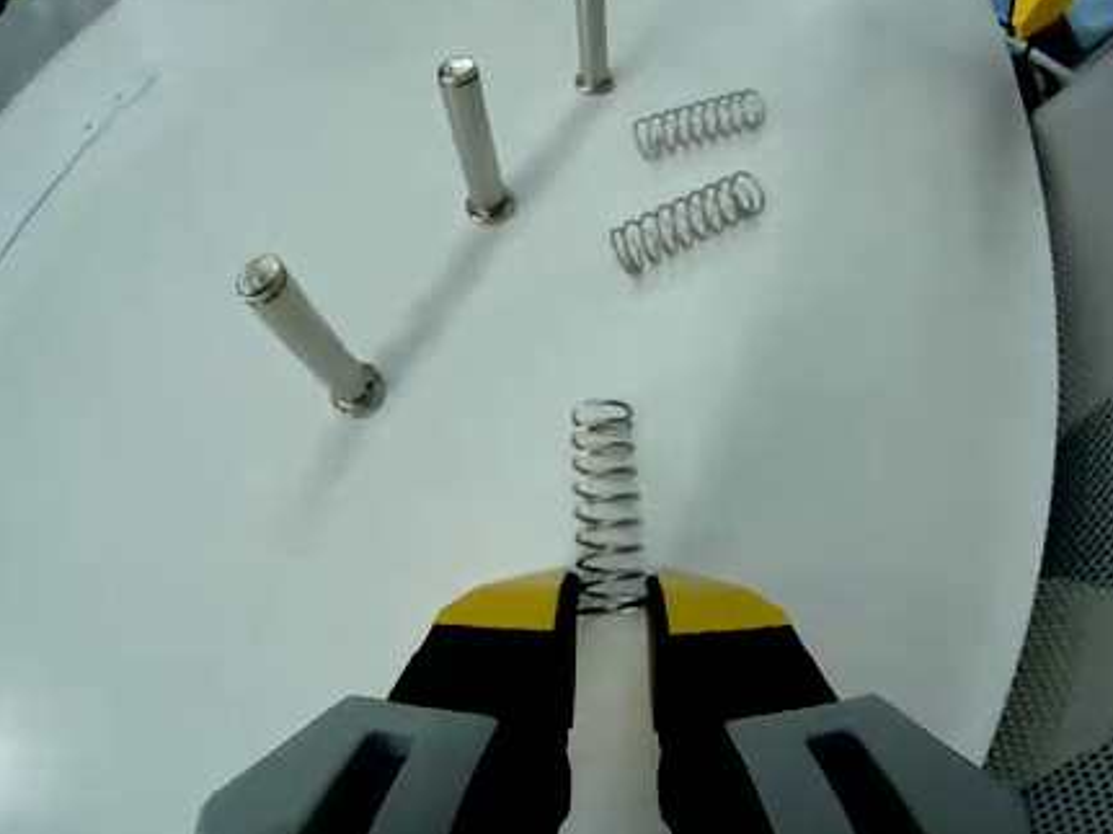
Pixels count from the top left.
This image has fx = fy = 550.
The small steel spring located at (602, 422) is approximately 0.6 inches in width.
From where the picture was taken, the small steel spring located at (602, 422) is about 5.6 inches away.
